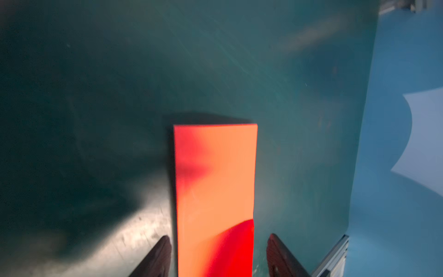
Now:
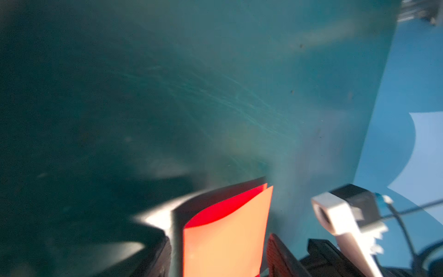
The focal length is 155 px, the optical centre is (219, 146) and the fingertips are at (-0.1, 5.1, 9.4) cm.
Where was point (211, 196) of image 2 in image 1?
[199, 118]
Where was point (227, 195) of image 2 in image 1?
[214, 121]
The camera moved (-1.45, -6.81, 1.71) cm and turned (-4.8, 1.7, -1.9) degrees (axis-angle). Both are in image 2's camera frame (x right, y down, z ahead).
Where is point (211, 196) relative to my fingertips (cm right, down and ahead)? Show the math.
Match in image 1: (199, 118)
Lens distortion: small
With the camera's turn undone = (199, 118) rotated by (4.8, -1.7, 1.9) degrees = (195, 103)
Disparity in y = 103 - 196 = -93 px
Pixels from centre = 103 - 146 = -43 px
Depth = (focal length * move down - pixels from centre * move ahead) / disparity = (155 * (-6.81) - (-43) * 1.71) / (-93) = (-1055.55 - (-73.53)) / (-93) = -982.02 / (-93) = 10.6 cm
Right of the camera: about -0.5 cm
Down from the camera: about 3.2 cm
Offset = (right, down, depth) - fingertips = (-0.5, 3.2, 10.6) - (-0.1, 5.1, 9.4) = (-0.4, -1.9, 1.2) cm
Would closing now pinch that exact spot? no
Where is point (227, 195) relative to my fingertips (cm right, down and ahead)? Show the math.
Match in image 1: (214, 121)
Lens distortion: small
With the camera's turn undone = (214, 121) rotated by (4.8, -1.7, 1.9) degrees = (210, 107)
Disparity in y = 107 - 195 = -88 px
Pixels from centre = 107 - 146 = -39 px
Depth = (focal length * move down - pixels from centre * move ahead) / disparity = (155 * (-6.81) - (-39) * 1.71) / (-88) = (-1055.55 - (-66.69)) / (-88) = -988.86 / (-88) = 11.2 cm
Right of the camera: about 0.6 cm
Down from the camera: about 3.3 cm
Offset = (right, down, depth) - fingertips = (0.6, 3.3, 11.2) - (-0.1, 5.1, 9.4) = (0.7, -1.8, 1.8) cm
Would closing now pinch that exact spot? no
